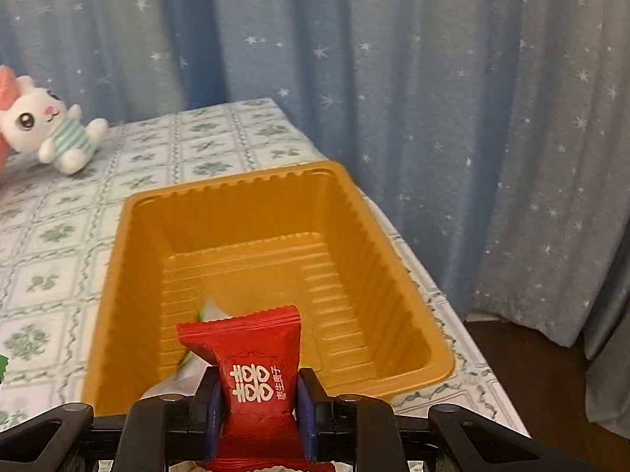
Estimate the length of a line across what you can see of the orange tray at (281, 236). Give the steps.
Physical size: about 21.7 cm
Edges: (103, 294), (409, 277)
Apparent size = sqrt((409 - 103)^2 + (294 - 277)^2) = 306 px
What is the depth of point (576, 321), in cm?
106.2
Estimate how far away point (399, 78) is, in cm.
79.7
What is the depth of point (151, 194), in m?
0.422
